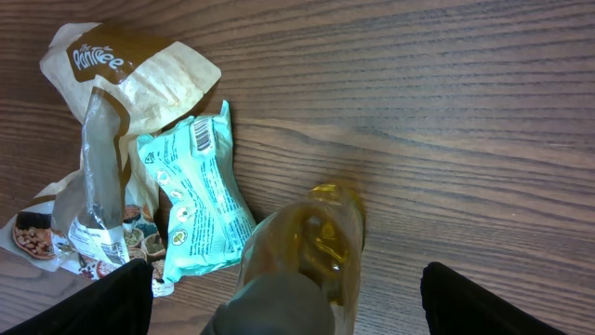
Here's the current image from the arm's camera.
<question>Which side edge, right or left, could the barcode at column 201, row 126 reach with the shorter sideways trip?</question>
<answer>left</answer>
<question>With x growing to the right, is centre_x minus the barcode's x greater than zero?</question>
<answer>yes</answer>
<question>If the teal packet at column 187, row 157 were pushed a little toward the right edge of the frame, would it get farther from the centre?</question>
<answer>no</answer>
